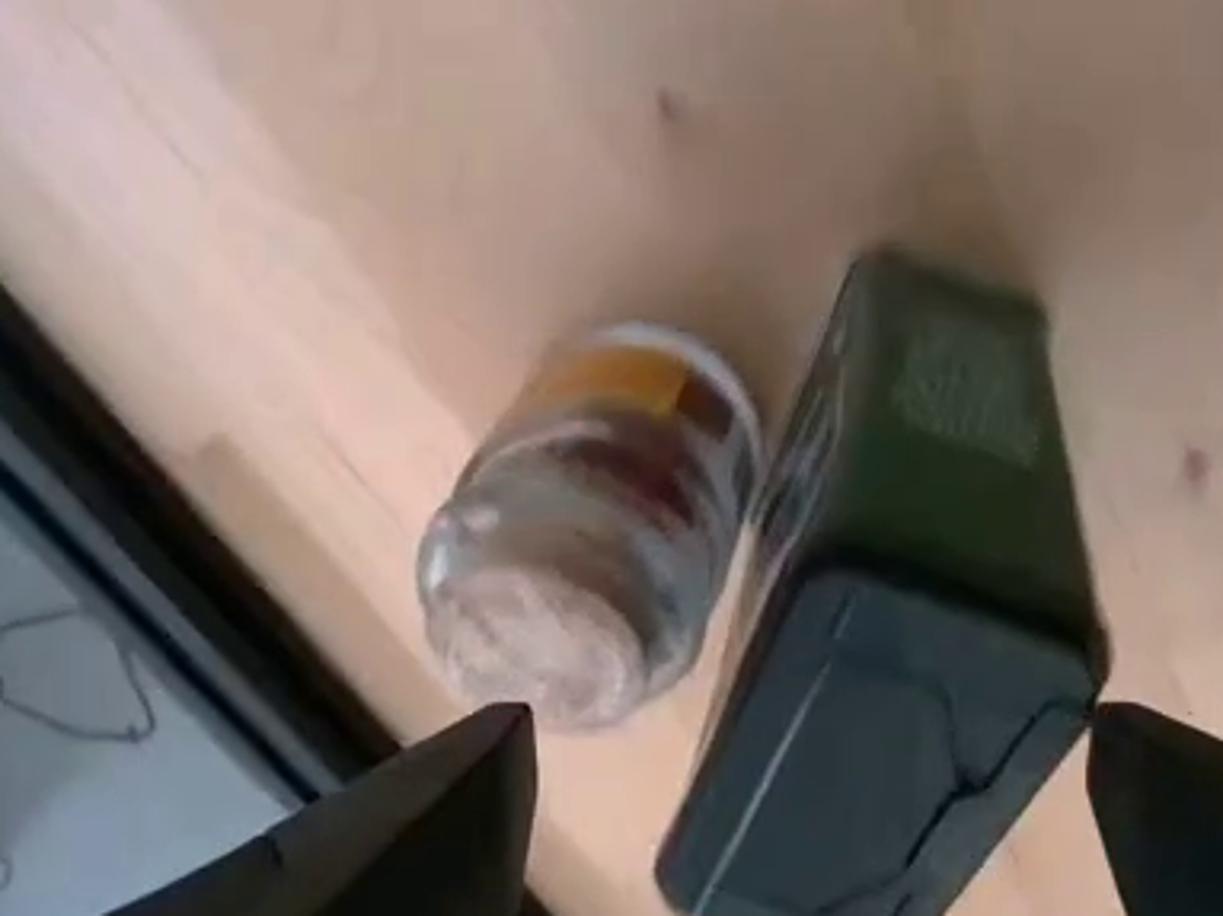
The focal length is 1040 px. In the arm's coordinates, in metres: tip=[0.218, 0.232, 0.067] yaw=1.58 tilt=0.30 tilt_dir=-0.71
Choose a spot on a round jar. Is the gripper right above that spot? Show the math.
Round jar: at (585, 525)
Where the gripper would land: (832, 739)
Gap right in the picture ≈ -0.034 m
Gap up in the picture ≈ 0.010 m
Picture right, in the arm's axes = (cos(yaw), sin(yaw)) = (cos(1.58), sin(1.58)) = (-0.009, 1.000)
Picture up, in the arm's axes = (-sin(yaw), cos(yaw)) = (-1.000, -0.009)
Move = gap right × picture right + gap up × picture up = -0.034 × (-0.009, 1.000) + 0.010 × (-1.000, -0.009) = (-0.010, -0.034) m
Target = tip + move = (0.218, 0.232) + (-0.010, -0.034) = (0.208, 0.198) m
Distance to move = √((-0.010)² + (-0.034)²) = 0.035 m
Lined up (within 0.02 m)? 0.035 ≥ 0.02, so no
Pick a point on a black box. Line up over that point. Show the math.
Black box: at (895, 627)
Where the gripper would land: (832, 739)
Gap right in the picture ≈ 0.005 m
Gap up in the picture ≈ 0.021 m
Picture right, in the arm's axes = (cos(yaw), sin(yaw)) = (cos(1.58), sin(1.58)) = (-0.009, 1.000)
Picture up, in the arm's axes = (-sin(yaw), cos(yaw)) = (-1.000, -0.009)
Move = gap right × picture right + gap up × picture up = 0.005 × (-0.009, 1.000) + 0.021 × (-1.000, -0.009) = (-0.021, 0.005) m
Target = tip + move = (0.218, 0.232) + (-0.021, 0.005) = (0.197, 0.237) m
Distance to move = √((-0.021)² + 0.005²) = 0.022 m
Lined up to begin with (within 0.02 m)? 0.022 ≥ 0.02, so no
